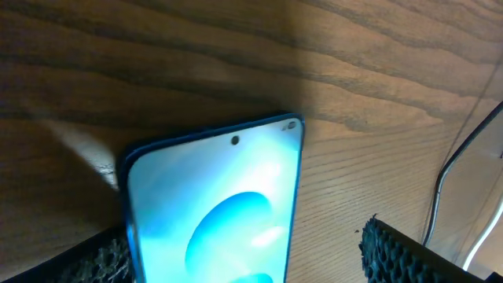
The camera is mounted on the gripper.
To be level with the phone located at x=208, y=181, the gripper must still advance 0.006 m.
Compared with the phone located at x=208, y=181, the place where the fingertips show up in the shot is lower.
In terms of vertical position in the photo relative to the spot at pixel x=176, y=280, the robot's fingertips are further up.
